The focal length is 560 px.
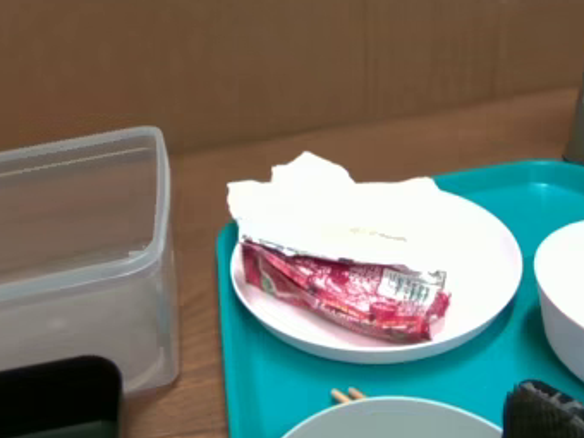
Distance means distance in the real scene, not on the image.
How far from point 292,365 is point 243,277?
72 mm

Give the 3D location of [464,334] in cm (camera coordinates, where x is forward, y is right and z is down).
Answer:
(31.2, 9.2, 6.2)

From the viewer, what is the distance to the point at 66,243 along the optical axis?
1.452ft

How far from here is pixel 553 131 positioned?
1.840 ft

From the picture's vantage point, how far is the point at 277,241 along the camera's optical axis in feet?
1.236

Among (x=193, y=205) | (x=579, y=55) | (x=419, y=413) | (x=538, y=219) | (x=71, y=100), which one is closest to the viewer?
(x=419, y=413)

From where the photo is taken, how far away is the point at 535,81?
643mm

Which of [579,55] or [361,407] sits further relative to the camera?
[579,55]

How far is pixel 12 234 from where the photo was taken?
1.406 feet

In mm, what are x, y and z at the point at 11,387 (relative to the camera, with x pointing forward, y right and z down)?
(282, -148, 89)

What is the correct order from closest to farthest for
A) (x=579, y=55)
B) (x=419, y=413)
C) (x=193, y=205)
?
1. (x=419, y=413)
2. (x=193, y=205)
3. (x=579, y=55)

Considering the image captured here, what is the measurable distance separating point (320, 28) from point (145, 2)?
17.8cm

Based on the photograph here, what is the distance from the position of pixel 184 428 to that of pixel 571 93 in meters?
0.559

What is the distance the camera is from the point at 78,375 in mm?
286

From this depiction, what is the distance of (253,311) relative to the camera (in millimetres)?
338

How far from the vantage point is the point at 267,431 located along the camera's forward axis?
291 millimetres

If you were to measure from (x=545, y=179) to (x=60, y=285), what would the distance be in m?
0.384

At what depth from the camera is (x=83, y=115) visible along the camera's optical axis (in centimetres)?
58.3

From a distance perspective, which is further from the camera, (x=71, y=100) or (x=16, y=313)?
(x=71, y=100)

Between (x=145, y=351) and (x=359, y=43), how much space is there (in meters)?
0.414

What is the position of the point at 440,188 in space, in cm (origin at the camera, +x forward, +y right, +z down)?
(46.8, 12.0, -2.6)

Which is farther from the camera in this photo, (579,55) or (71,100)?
(579,55)
